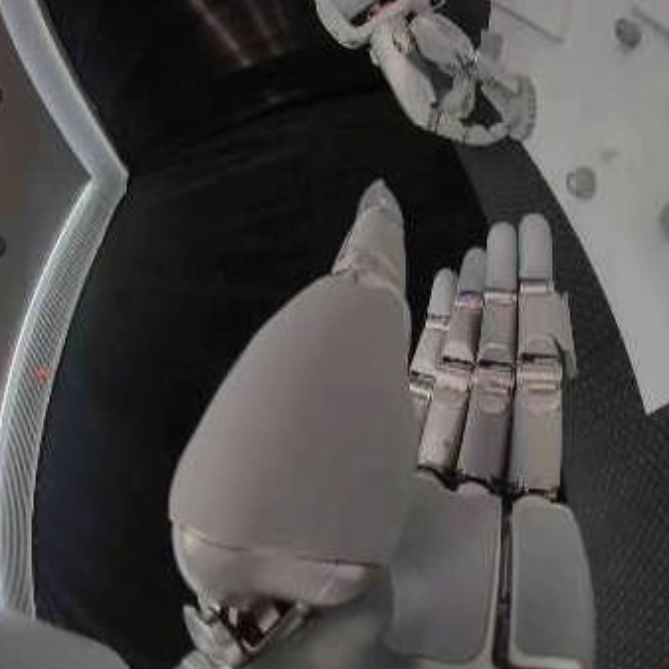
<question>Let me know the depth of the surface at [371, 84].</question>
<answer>115.0 cm</answer>
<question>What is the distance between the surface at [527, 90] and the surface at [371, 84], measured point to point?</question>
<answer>126.8 cm</answer>
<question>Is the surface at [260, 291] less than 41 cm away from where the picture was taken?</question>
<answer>No</answer>
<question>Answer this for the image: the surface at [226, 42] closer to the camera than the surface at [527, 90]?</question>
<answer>No</answer>
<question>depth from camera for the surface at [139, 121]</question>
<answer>115.4 cm</answer>
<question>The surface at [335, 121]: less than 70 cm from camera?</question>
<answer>No</answer>
